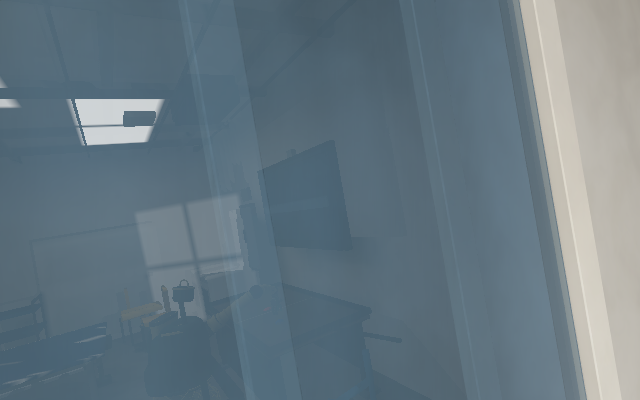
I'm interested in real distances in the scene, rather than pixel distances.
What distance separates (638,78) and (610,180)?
487mm

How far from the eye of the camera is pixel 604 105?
3.420 feet

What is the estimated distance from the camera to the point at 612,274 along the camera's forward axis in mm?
972

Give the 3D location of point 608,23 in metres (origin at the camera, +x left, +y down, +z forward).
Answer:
(-0.925, -0.566, 1.113)

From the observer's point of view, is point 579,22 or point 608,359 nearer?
point 608,359

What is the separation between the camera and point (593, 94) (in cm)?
100.9

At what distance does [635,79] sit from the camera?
119.4 cm

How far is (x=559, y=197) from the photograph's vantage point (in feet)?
1.33

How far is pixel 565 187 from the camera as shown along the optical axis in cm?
39.8

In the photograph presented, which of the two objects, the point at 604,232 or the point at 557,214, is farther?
the point at 604,232

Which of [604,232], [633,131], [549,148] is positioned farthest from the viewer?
[633,131]

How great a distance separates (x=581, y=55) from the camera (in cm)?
99.0

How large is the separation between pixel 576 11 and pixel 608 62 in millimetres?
218

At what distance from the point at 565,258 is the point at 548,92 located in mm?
194

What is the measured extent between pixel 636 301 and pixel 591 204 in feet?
1.22

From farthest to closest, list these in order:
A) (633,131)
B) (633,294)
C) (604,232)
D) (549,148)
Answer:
(633,131), (633,294), (604,232), (549,148)

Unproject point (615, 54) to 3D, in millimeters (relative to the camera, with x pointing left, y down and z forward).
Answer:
(-954, -470, 1121)

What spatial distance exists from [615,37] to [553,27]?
1046 mm

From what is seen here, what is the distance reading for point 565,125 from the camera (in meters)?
0.41

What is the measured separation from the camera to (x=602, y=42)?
1075 mm

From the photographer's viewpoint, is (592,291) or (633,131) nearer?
(592,291)

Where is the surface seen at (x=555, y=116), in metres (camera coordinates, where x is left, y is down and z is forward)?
(-0.270, -0.096, 0.398)

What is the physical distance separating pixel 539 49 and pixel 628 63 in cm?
114.3
